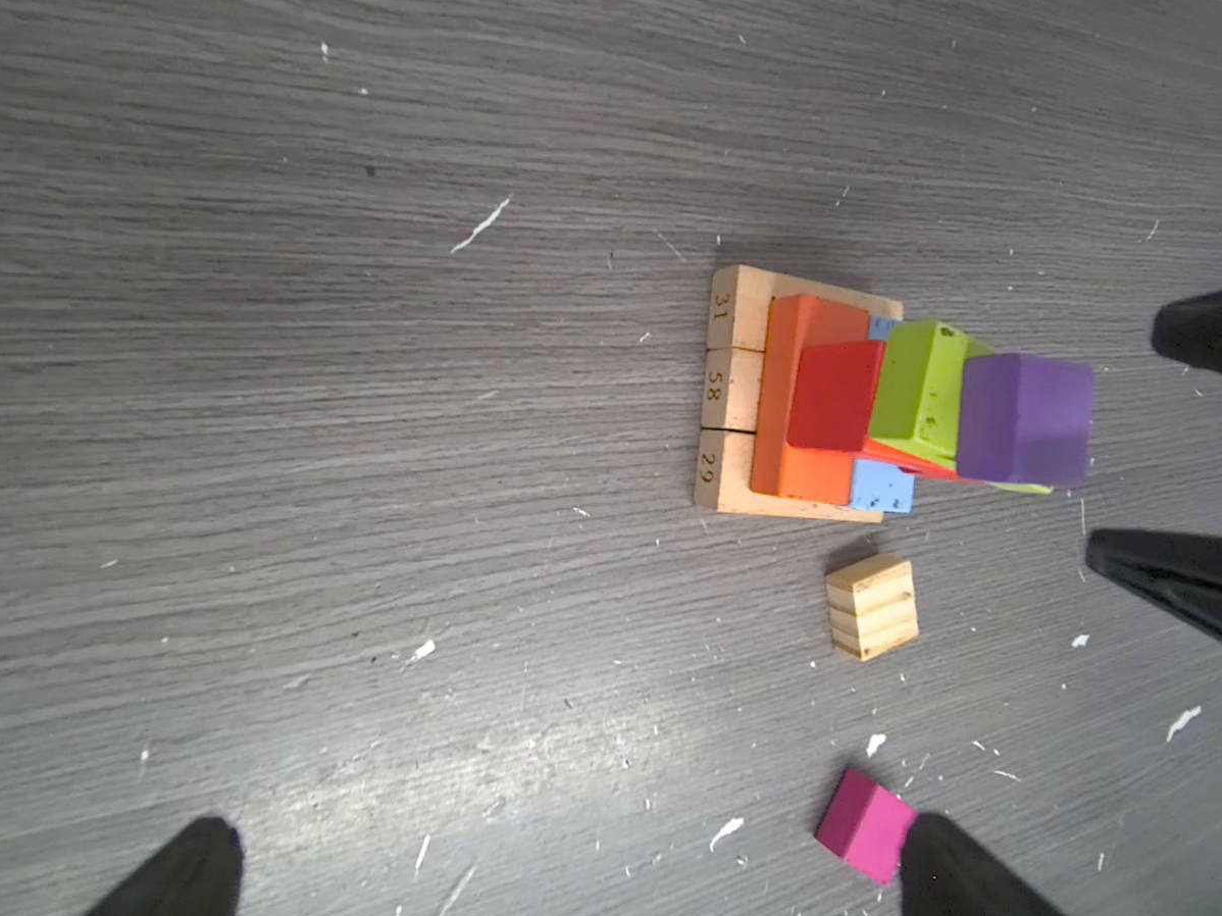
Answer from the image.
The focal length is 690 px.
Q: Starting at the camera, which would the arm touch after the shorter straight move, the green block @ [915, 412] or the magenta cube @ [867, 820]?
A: the green block
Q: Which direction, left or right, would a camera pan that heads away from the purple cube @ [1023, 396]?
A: left
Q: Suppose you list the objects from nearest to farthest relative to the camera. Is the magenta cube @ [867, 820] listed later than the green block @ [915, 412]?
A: yes
